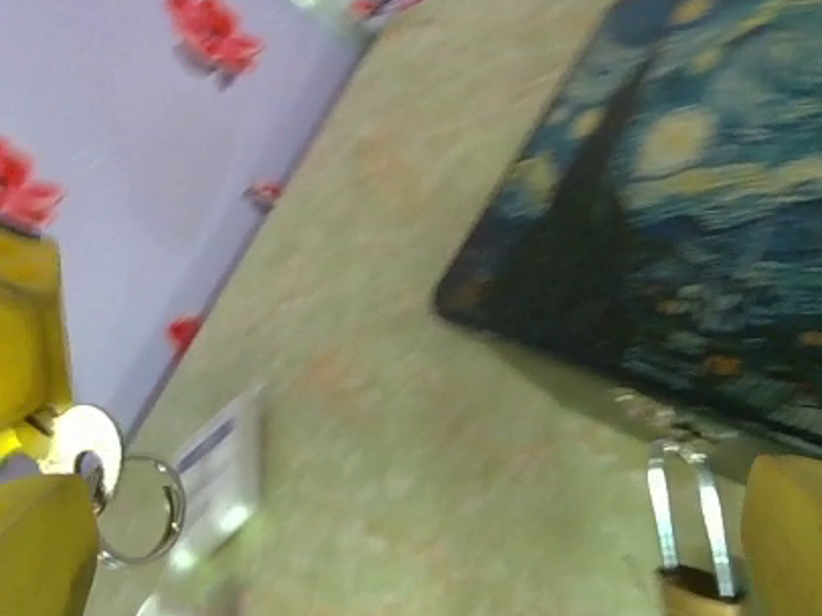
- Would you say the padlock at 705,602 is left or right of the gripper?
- Right
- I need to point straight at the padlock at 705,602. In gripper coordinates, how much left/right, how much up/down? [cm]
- 9.1 centimeters to the right, 14.1 centimeters down
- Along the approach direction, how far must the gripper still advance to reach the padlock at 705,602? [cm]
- 9.5 centimeters
